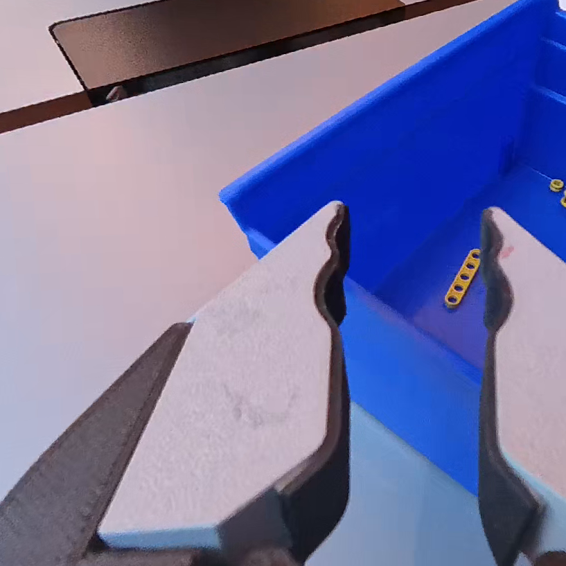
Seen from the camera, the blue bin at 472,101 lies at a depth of 255 mm.
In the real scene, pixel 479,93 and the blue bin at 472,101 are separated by 5 mm, point to point.
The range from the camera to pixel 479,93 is 253 mm.
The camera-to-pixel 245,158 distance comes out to 345 mm.
